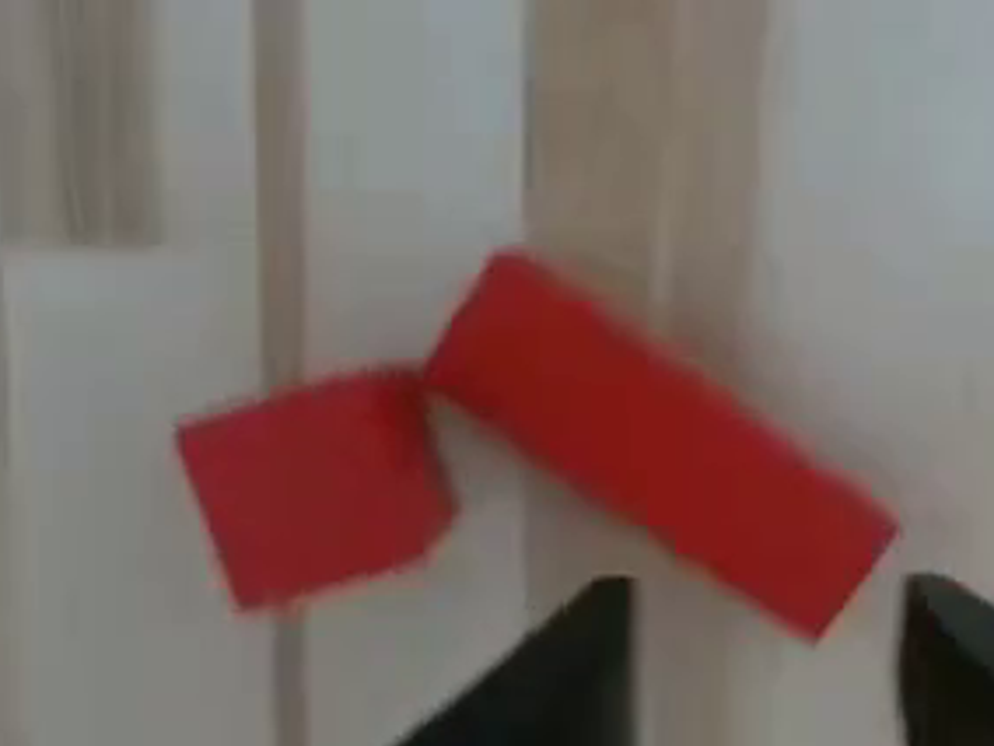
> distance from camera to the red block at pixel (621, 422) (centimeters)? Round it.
17 cm
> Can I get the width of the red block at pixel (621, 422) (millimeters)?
24 mm
